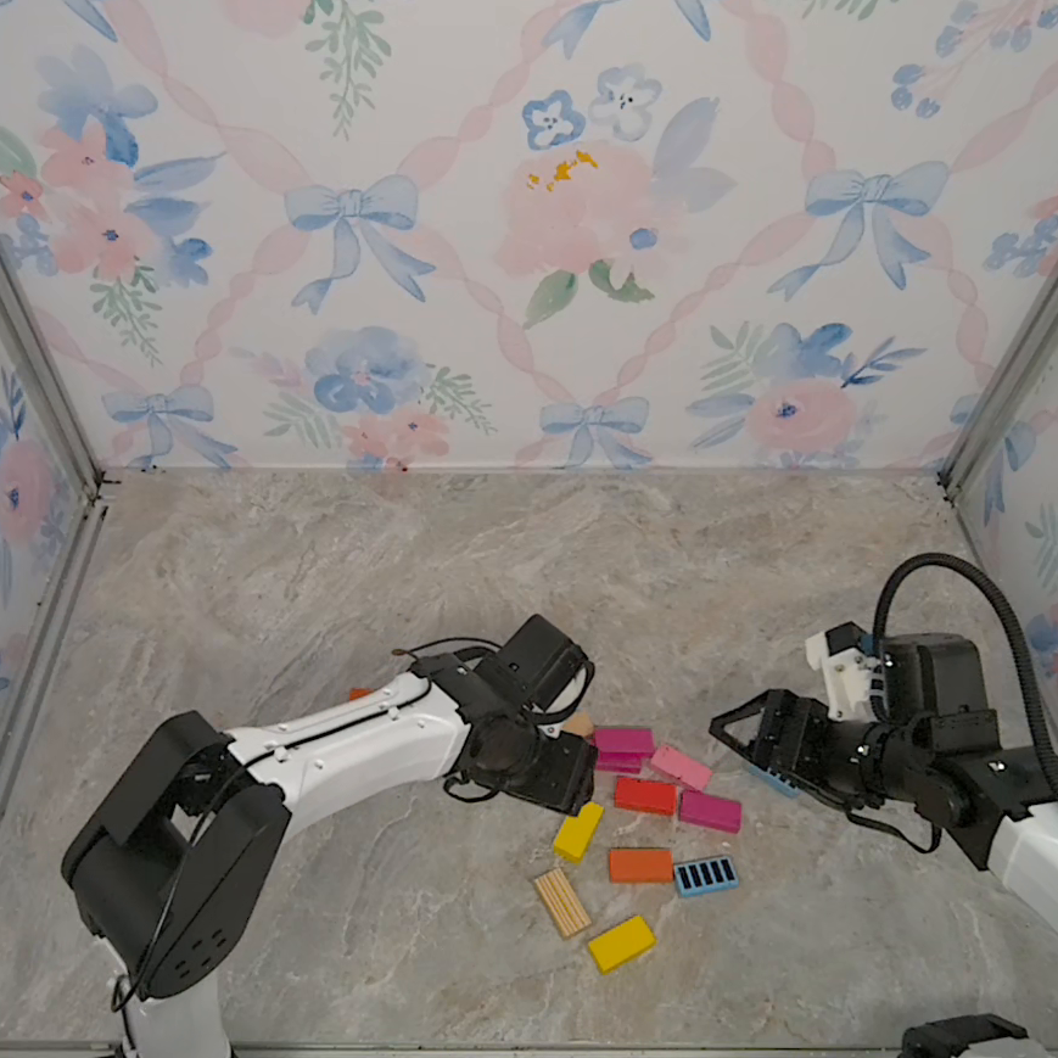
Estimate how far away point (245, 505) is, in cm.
120.9
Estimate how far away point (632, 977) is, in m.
0.84
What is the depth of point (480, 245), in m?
1.02
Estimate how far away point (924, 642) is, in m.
0.67
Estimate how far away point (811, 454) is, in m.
1.26
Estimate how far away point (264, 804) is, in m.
0.49
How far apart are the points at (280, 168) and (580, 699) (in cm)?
63.1
